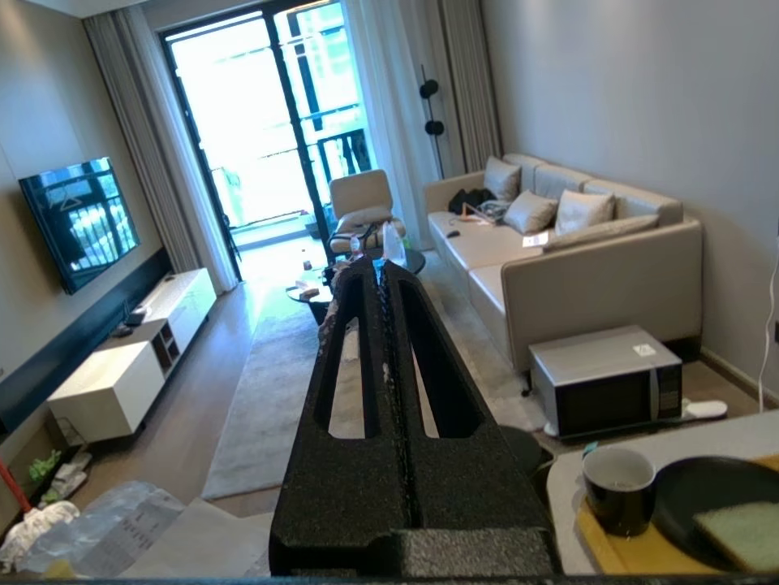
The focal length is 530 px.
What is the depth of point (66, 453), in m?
2.960
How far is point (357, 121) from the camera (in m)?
4.685
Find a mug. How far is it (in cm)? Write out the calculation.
Location: (617, 468)
Endpoints: (619, 448), (619, 535)
Apparent size = 535 - 448 = 87 px
True size ≈ 11.9 cm
Distance = focal length * true size / apparent size = 530 * 11.9 / 87 = 72.5 cm
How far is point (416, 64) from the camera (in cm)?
427.5
